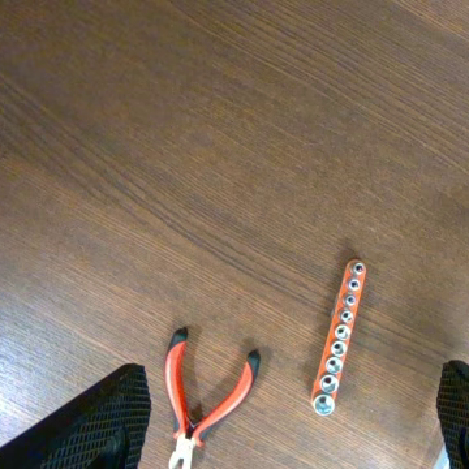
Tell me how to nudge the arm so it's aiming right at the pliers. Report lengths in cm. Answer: Left by 8.2 centimetres, down by 20.6 centimetres
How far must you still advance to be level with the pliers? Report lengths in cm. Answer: 15.4 centimetres
